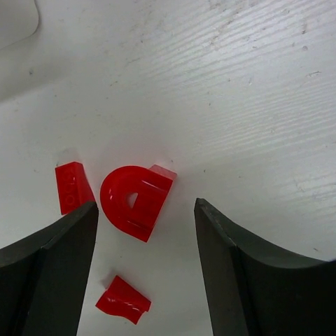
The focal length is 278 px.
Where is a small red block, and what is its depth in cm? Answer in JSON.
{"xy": [71, 186], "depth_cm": 17.8}
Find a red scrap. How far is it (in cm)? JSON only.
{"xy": [124, 300], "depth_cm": 18.8}
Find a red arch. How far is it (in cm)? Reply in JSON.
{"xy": [135, 199], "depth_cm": 18.0}
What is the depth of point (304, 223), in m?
0.167
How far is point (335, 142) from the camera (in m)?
0.156
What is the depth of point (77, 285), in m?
0.111
